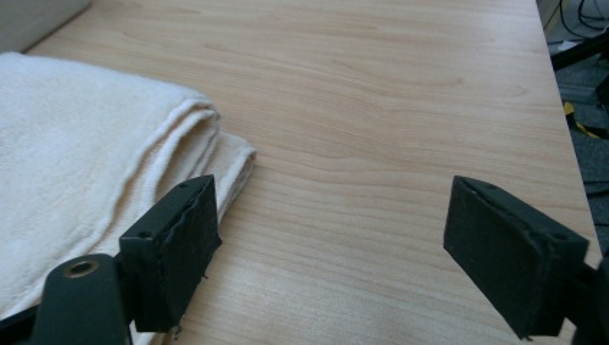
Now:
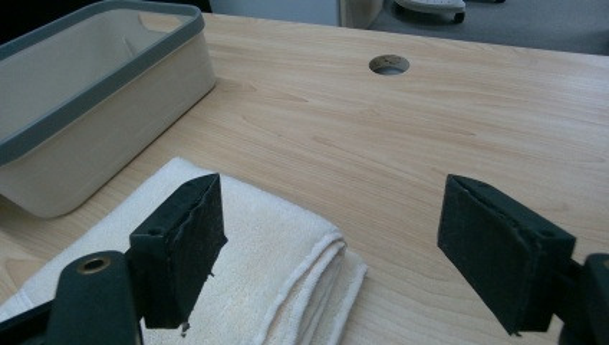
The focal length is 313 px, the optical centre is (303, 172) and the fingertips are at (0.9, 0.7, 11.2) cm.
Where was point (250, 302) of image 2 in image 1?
[95, 186]
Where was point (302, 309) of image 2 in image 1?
[157, 180]
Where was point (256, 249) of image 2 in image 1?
[104, 128]
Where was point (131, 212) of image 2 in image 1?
out of view
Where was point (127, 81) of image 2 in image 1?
out of view
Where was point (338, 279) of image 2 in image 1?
[213, 157]
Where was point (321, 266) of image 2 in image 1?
[180, 131]
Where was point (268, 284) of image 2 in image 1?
[117, 162]
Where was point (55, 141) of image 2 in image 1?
out of view
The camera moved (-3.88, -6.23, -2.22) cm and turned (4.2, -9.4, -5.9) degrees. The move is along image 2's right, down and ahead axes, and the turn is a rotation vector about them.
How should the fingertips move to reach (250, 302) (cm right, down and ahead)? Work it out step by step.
Match in image 1: (95, 186)
Lens distortion: small
Corrected for the turn = (95, 186) rotated by (-4.2, 9.4, 5.9) degrees = (160, 190)
Shift in y = 190 - 302 = -112 px
Pixels from centre = 190 - 172 = 18 px
Depth = (focal length * move down - pixels from centre * move ahead) / shift = (313 * (-6.23) - 18 * (-2.22)) / (-112) = (-1949.99 - (-39.96)) / (-112) = -1910.03 / (-112) = 17.1 cm
Right of the camera = (x - centre x) * depth / focal length = (250 - 303) * 17.1 / 313 = -2.9 cm
Down from the camera = (y - centre y) * depth / focal length = (302 - 172) * 17.1 / 313 = 7.1 cm
Offset = (right, down, depth) - fingertips = (-2.9, 7.1, 17.1) - (0.9, 0.7, 11.2) = (-3.8, 6.4, 5.9) cm
Would the fingertips close on that exact spot? no
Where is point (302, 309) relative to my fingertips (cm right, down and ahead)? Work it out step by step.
Match in image 1: (157, 180)
Lens distortion: small
Corrected for the turn = (157, 180) rotated by (-4.2, 9.4, 5.9) degrees = (214, 190)
Shift in y = 190 - 309 = -119 px
Pixels from centre = 190 - 172 = 18 px
Depth = (focal length * move down - pixels from centre * move ahead) / shift = (313 * (-6.23) - 18 * (-2.22)) / (-119) = (-1949.99 - (-39.96)) / (-119) = -1910.03 / (-119) = 16.1 cm
Right of the camera = (x - centre x) * depth / focal length = (302 - 303) * 16.1 / 313 = -0.1 cm
Down from the camera = (y - centre y) * depth / focal length = (309 - 172) * 16.1 / 313 = 7.0 cm
Offset = (right, down, depth) - fingertips = (-0.1, 7.0, 16.1) - (0.9, 0.7, 11.2) = (-1.0, 6.3, 4.9) cm
Would the fingertips close on that exact spot? no
